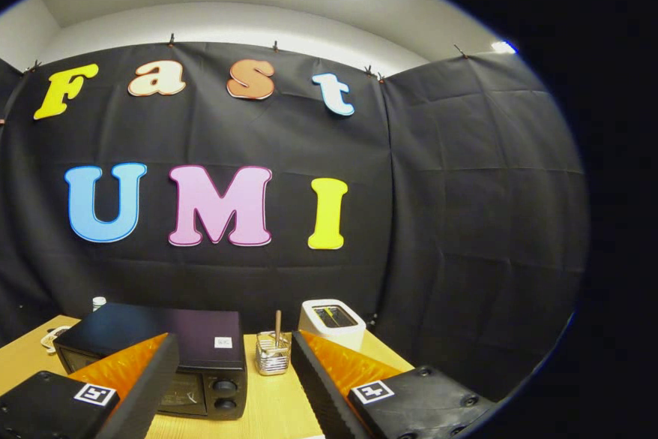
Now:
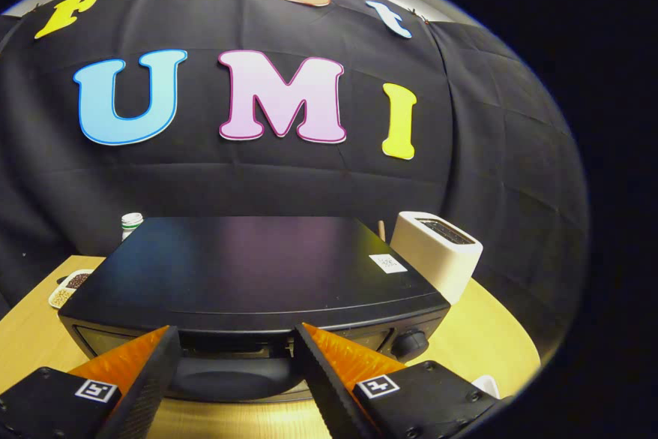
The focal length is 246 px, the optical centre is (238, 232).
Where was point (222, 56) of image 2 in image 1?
[172, 172]
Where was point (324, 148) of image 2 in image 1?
[252, 250]
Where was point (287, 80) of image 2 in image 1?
[221, 193]
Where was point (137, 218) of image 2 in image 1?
[102, 301]
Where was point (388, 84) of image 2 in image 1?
[317, 179]
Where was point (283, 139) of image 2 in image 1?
[217, 245]
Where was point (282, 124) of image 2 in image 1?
[216, 233]
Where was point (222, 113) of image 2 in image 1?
[170, 223]
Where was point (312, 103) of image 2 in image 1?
[241, 213]
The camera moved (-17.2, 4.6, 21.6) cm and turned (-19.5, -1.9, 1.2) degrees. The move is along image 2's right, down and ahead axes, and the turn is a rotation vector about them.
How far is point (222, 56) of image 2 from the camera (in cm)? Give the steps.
Same point in image 1: (172, 172)
Lens distortion: too large to triangulate
Estimated depth ≈ 49.5 cm
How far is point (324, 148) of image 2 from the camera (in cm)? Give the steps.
Same point in image 1: (252, 250)
Lens distortion: too large to triangulate
Estimated depth ≈ 64.6 cm
